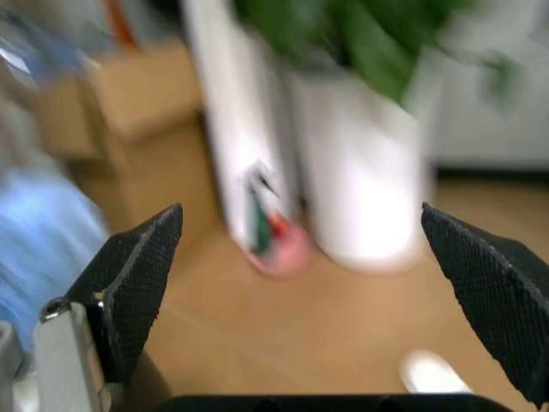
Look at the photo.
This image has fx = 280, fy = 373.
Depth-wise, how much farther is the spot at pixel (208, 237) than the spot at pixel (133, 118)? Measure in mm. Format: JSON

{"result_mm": 330}

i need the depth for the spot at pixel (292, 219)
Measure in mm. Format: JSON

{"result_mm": 1099}

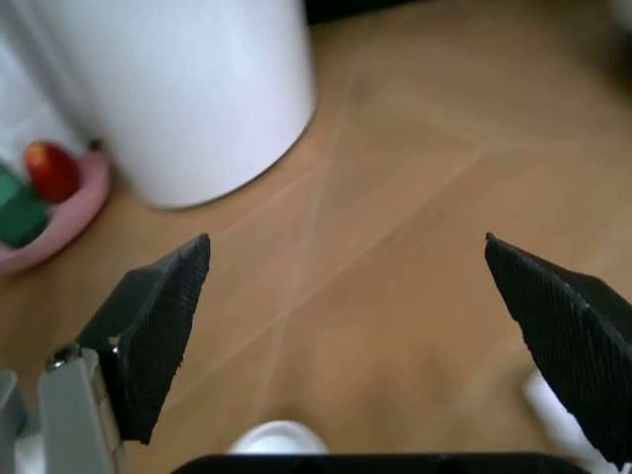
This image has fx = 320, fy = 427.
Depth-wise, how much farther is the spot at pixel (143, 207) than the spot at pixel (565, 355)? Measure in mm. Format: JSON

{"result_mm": 419}

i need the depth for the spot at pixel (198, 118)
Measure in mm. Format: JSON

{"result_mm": 400}

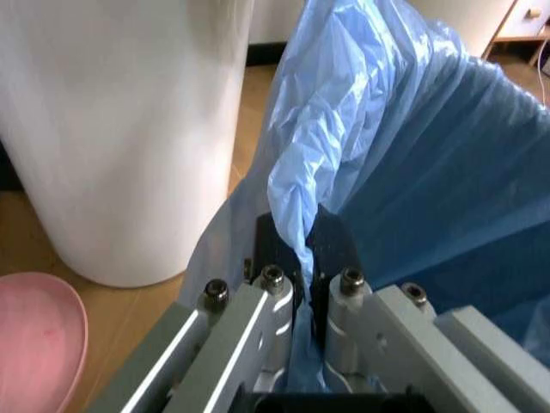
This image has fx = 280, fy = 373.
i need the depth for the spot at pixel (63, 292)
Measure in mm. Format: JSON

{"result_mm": 432}

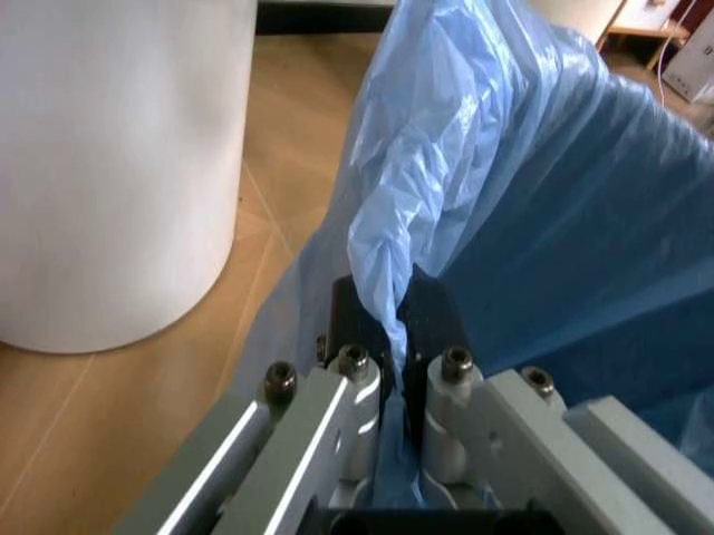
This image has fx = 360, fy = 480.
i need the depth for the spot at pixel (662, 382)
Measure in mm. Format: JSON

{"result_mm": 192}

